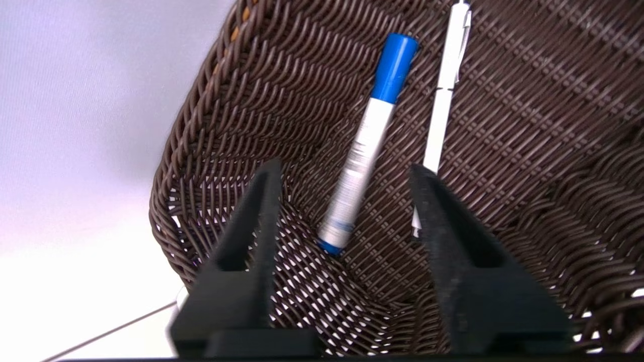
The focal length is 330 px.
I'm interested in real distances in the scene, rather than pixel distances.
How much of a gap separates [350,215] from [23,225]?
0.190m

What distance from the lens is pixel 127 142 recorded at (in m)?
0.177

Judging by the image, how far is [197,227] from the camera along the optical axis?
211mm

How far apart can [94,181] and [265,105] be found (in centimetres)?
10.7

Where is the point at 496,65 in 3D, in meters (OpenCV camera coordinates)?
(0.097, -0.065, 0.179)

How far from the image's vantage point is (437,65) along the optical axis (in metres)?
0.197

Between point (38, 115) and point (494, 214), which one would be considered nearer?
point (38, 115)

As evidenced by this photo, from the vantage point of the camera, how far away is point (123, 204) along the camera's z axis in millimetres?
212

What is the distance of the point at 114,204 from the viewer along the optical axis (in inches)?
8.18

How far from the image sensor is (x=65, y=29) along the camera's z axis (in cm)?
12.0

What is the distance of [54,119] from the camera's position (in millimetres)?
142

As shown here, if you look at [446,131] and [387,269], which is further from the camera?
[387,269]

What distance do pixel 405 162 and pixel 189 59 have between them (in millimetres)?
139

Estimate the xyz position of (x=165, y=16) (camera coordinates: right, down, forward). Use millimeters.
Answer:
(-67, -72, 139)

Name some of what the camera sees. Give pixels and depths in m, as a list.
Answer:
- white pen [443,108]: 0.188 m
- blue-capped marker [370,136]: 0.207 m

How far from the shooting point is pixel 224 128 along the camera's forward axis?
18.6 cm

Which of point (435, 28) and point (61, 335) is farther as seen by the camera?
point (61, 335)

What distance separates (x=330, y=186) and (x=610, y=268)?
0.165 m
